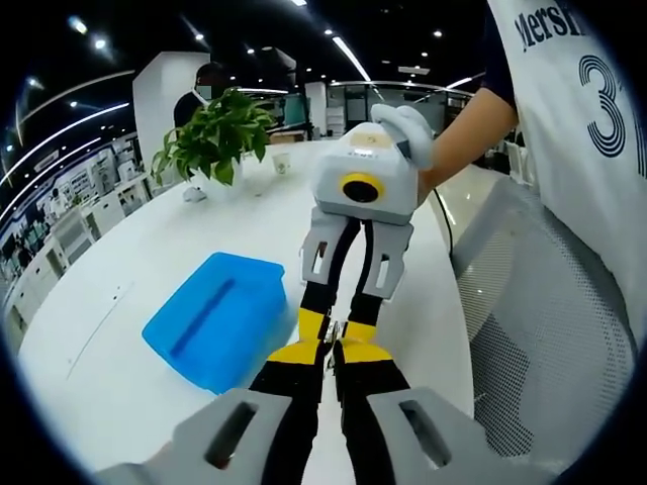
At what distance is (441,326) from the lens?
218mm

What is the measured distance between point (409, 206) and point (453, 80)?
679.2cm

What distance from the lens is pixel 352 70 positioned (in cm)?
438.9

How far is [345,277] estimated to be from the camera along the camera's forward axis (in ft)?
1.01

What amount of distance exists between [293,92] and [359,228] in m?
2.03

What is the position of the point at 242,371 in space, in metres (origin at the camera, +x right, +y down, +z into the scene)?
(-0.091, 0.135, 0.185)

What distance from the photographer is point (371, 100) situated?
202.19 inches

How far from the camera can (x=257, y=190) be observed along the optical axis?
2.150ft

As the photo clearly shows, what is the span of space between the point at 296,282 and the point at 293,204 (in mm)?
282

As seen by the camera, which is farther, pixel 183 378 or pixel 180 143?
pixel 180 143

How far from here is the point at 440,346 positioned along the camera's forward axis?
0.20 metres

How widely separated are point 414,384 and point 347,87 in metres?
6.82

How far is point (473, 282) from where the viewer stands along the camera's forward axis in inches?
10.57

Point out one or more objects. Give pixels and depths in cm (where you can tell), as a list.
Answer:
- mesh chair [546,334]
- potted plant [213,136]: 42.2 cm

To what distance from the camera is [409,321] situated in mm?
232

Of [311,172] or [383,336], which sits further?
[311,172]

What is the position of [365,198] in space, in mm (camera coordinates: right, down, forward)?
(24, -30, 136)

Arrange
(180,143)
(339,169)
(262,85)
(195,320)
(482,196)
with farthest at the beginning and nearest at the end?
(262,85), (482,196), (180,143), (195,320), (339,169)
